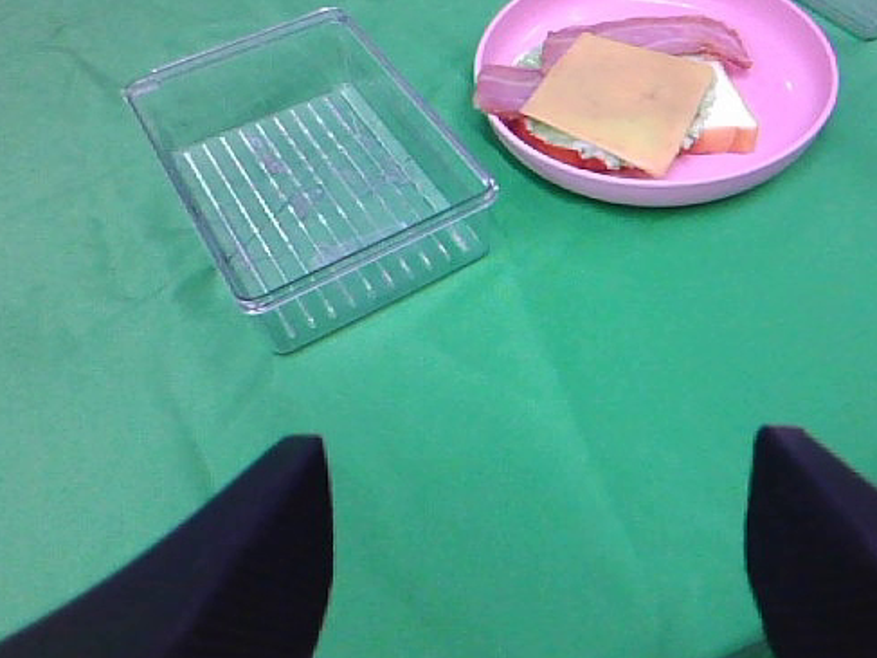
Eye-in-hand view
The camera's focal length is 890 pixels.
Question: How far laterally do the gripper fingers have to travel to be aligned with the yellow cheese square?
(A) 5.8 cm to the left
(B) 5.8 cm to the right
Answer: B

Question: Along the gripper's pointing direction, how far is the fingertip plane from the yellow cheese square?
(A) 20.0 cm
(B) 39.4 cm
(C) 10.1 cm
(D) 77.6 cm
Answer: B

